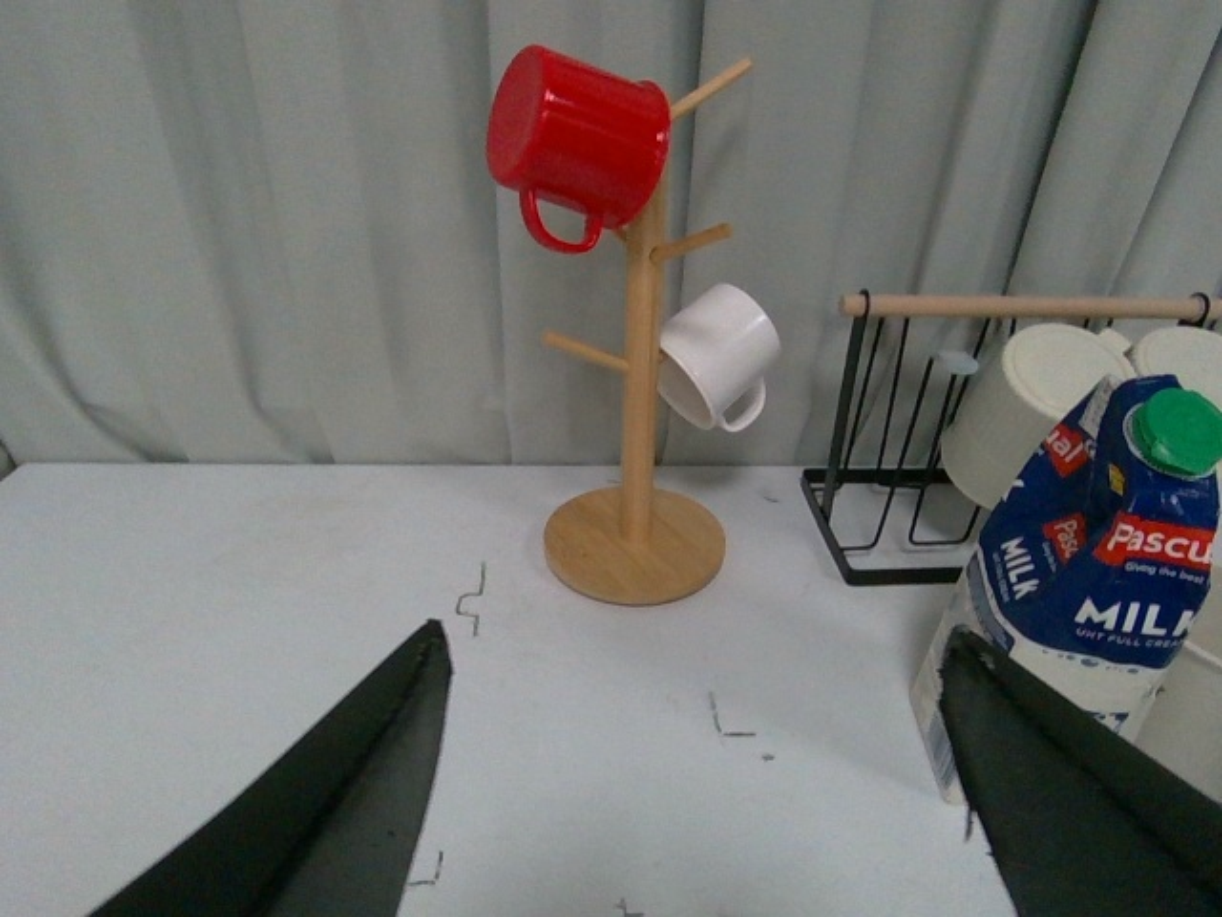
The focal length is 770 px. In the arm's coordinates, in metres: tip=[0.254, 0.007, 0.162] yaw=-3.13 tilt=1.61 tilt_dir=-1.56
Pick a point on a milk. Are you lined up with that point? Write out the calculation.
Milk: at (1096, 574)
Where the gripper would land if lowered vertically: below the picture
Error right in the picture ~ 0.173 m
Error up in the picture ~ 0.147 m
Picture right, in the arm's axes = (cos(yaw), sin(yaw)) = (cos(-3.13), sin(-3.13)) = (-1.000, -0.012)
Picture up, in the arm's axes = (-sin(yaw), cos(yaw)) = (0.012, -1.000)
Move = error right * picture right + error up * picture up = 0.173 * (-1.000, -0.012) + 0.147 * (0.012, -1.000) = (-0.171, -0.149) m
Target = tip + move = (0.254, 0.007) + (-0.171, -0.149) = (0.083, -0.142) m
Length of the move = sqrt((-0.171)**2 + (-0.149)**2) = 0.227 m
Lined up (within 0.02 m)? 0.227 >= 0.02, so no
